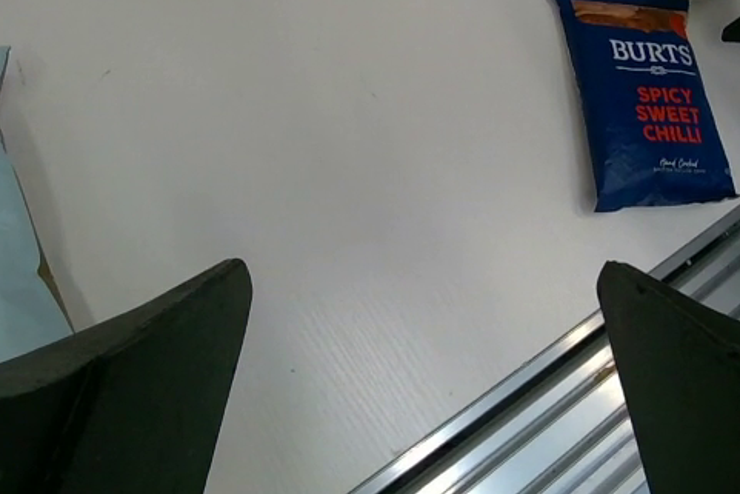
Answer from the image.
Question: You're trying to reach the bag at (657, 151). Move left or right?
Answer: right

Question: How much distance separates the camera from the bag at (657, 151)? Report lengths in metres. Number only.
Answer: 0.455

